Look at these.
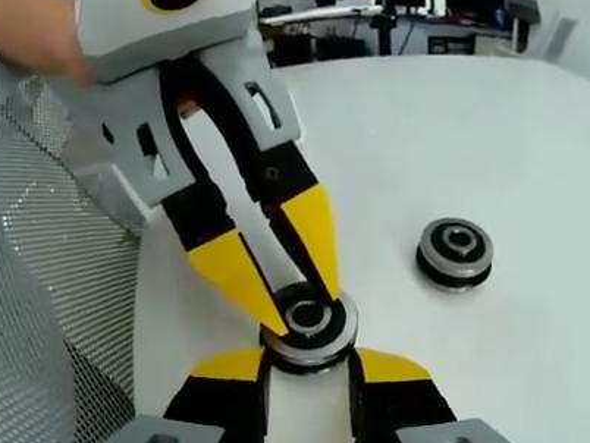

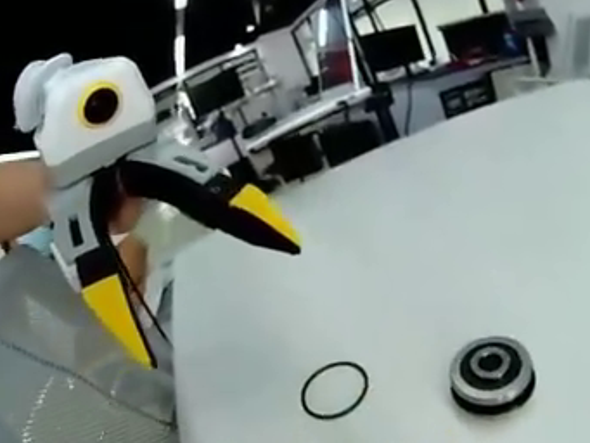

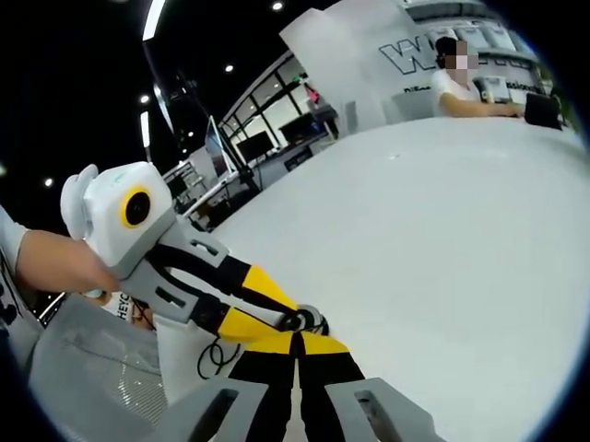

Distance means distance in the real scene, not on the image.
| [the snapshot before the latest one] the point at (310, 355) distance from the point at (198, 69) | 524.5 cm |
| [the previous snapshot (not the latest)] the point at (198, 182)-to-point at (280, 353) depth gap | 4.7 cm |
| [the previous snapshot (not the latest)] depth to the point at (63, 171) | 18.2 cm |
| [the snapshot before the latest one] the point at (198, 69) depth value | 476.6 cm |
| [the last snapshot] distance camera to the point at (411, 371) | 8.2 cm |
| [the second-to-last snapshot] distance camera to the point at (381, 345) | 21.9 cm |
